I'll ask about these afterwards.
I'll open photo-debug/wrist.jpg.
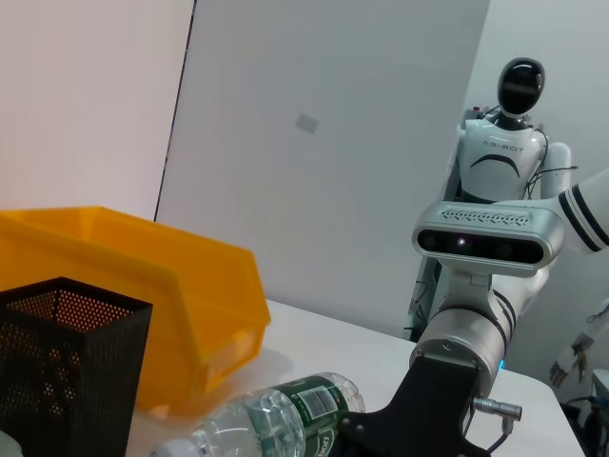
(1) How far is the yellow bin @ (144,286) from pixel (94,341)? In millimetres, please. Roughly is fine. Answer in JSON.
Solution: {"value_mm": 125}
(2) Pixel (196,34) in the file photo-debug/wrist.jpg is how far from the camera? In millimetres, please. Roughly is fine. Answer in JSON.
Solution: {"value_mm": 843}
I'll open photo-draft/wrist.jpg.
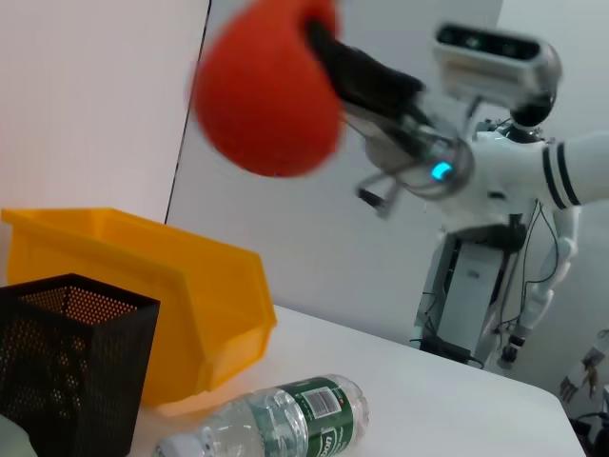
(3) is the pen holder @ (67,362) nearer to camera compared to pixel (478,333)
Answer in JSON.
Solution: {"value": true}
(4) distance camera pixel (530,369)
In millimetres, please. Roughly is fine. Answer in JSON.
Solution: {"value_mm": 2620}
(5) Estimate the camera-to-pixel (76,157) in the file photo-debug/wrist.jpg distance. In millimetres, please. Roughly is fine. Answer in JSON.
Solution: {"value_mm": 679}
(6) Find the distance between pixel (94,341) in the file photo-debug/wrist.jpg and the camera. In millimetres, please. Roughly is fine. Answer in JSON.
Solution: {"value_mm": 318}
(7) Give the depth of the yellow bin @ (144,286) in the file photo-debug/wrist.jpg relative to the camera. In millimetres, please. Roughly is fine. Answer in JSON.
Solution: {"value_mm": 442}
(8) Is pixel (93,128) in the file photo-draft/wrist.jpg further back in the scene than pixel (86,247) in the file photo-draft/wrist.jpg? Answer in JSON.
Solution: {"value": true}
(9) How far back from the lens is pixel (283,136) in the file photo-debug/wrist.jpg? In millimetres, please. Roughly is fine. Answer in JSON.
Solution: {"value_mm": 830}
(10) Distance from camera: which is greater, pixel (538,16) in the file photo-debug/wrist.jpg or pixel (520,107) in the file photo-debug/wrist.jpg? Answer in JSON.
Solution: {"value": "pixel (538,16) in the file photo-debug/wrist.jpg"}
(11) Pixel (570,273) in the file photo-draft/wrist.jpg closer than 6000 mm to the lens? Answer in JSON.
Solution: {"value": true}
